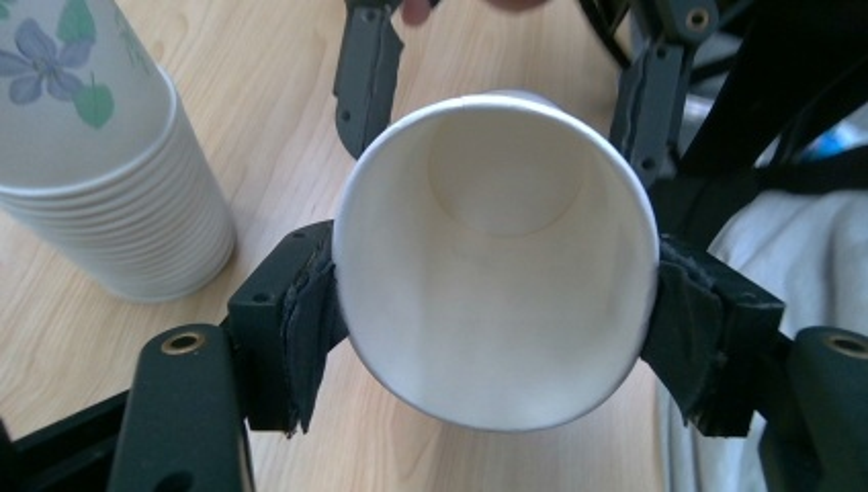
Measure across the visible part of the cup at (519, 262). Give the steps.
Real size ≈ 6.3 cm
Opposite edges: (336, 262), (656, 262)
Size in pixels = 656 - 336 = 320 px
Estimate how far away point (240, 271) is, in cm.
23.7
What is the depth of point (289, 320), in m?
0.073
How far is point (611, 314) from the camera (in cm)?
9.9
